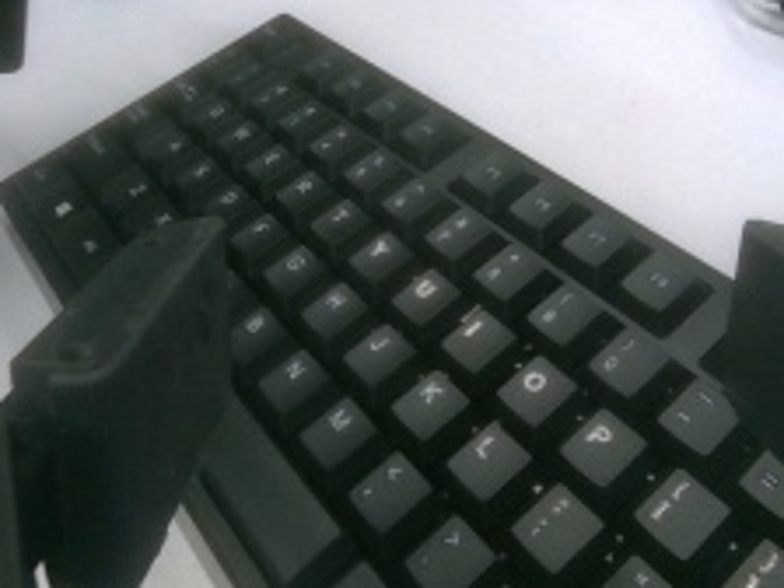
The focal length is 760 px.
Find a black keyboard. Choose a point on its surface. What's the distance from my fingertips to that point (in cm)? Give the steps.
Where the fingertips would meet: pixel (468, 258), depth: about 11.2 cm
Black keyboard: pixel (488, 467), depth: about 15.7 cm
Ahead = object depth - fingertip depth = 15.7 - 11.2 = 4.5 cm
Right of the fingertips: about 0.8 cm
Down from the fingertips: about 4.6 cm
Straight-line distance = sqrt(ahead^2 + right^2 + down^2) = sqrt(4.5^2 + 0.8^2 + 4.6^2) = 6.5 cm
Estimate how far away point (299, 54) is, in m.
0.283
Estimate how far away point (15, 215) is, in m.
0.252
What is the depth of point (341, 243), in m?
0.209
